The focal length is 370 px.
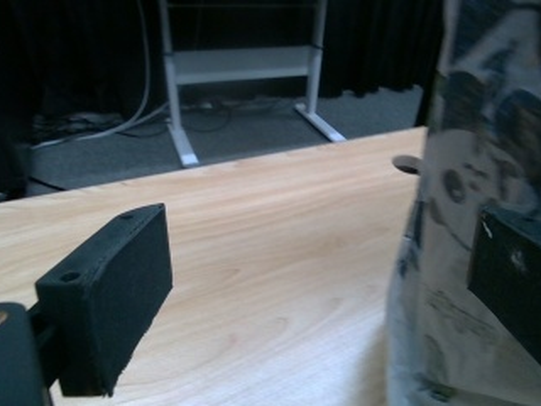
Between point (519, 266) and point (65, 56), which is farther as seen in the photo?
point (65, 56)

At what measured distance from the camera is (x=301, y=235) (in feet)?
1.194

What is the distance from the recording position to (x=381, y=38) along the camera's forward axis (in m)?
2.150

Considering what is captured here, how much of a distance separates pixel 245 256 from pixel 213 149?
4.631 ft

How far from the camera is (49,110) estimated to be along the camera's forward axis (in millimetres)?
1823

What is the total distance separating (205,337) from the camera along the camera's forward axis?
0.272 m

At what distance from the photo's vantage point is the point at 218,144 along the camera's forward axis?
1741 millimetres

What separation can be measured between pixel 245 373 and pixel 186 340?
50mm

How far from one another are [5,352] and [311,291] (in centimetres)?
27.2

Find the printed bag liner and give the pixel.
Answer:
[533,134]

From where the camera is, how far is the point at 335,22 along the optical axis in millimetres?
2002

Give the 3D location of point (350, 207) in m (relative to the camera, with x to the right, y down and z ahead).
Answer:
(0.090, 0.005, 0.405)

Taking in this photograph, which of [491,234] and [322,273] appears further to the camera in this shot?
[322,273]

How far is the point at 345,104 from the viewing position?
7.257 ft

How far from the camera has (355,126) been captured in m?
1.979

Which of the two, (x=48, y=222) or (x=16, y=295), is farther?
(x=48, y=222)

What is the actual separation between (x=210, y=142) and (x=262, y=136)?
26.4 cm

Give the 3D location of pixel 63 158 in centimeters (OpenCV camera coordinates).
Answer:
(-88.8, -19.3, 159.3)
